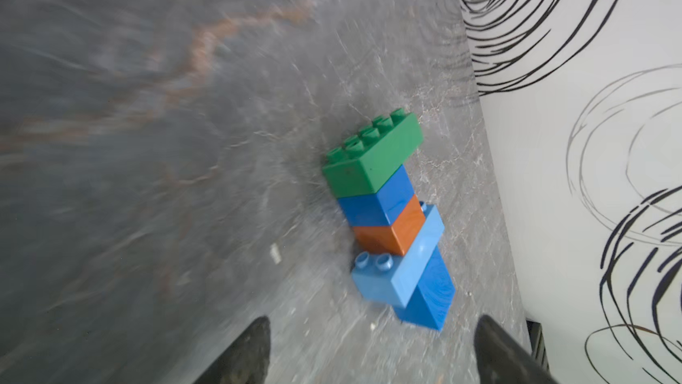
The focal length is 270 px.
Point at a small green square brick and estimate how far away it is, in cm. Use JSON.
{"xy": [374, 151], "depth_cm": 14.4}
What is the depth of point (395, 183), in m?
0.154
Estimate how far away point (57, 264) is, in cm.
7.9
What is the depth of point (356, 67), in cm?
19.0
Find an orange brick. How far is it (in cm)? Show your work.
Location: (391, 239)
Opposite edges: (363, 249), (425, 217)
Apparent size = √((425 - 363)² + (249 - 217)²) = 70 px
Physical size ≈ 4.2 cm
Distance from the camera = focal length · physical size / apparent size = 270 · 4.2 / 70 = 16.2 cm
